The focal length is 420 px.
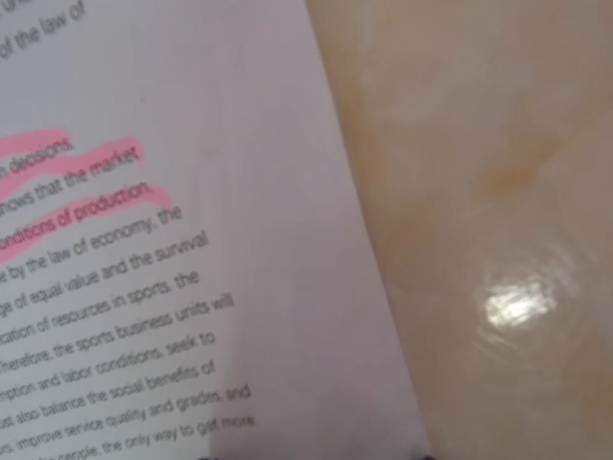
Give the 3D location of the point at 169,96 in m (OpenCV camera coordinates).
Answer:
(-0.026, -0.023, 0.080)

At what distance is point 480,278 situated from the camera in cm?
8.1

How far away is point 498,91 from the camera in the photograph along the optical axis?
0.07m

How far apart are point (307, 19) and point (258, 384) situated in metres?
0.07

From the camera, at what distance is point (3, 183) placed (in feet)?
0.29

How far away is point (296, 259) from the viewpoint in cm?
8.5

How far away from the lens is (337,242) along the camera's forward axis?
83 mm

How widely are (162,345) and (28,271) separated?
0.107 ft

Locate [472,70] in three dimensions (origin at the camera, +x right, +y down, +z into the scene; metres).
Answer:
(0.028, -0.026, 0.073)

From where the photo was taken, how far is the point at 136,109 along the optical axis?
0.08m

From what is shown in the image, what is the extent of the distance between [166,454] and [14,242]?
57 mm

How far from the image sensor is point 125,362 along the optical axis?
95 millimetres

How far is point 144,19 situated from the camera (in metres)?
0.08

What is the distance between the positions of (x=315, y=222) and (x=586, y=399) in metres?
0.06

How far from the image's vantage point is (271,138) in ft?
0.26

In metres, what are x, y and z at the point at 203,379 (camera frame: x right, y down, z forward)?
(-0.023, 0.031, 0.094)

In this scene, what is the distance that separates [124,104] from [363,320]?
2.41 inches
